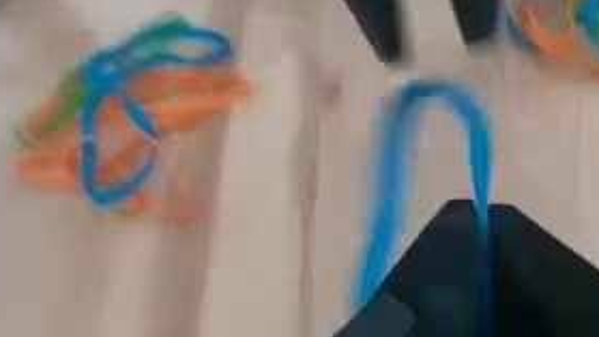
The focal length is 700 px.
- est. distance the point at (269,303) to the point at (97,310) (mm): 78
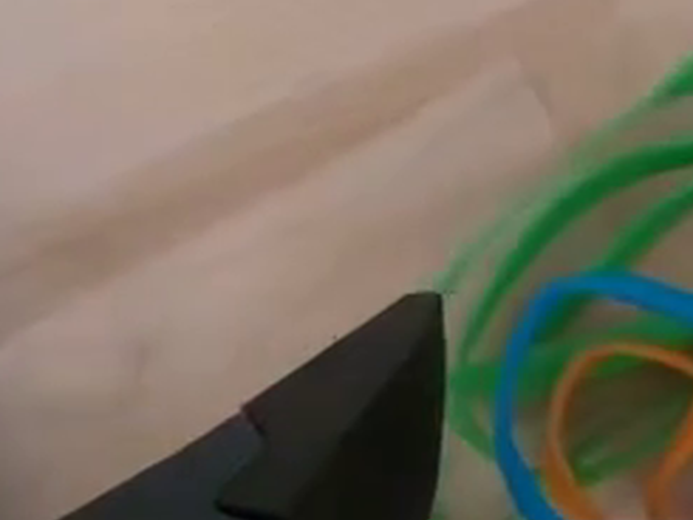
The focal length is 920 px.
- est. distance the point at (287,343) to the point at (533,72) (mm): 56
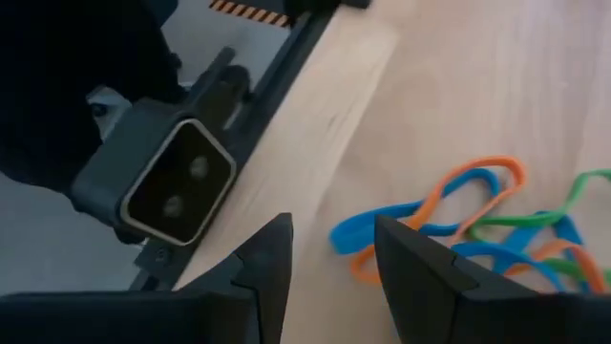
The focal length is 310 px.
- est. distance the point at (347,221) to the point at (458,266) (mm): 67
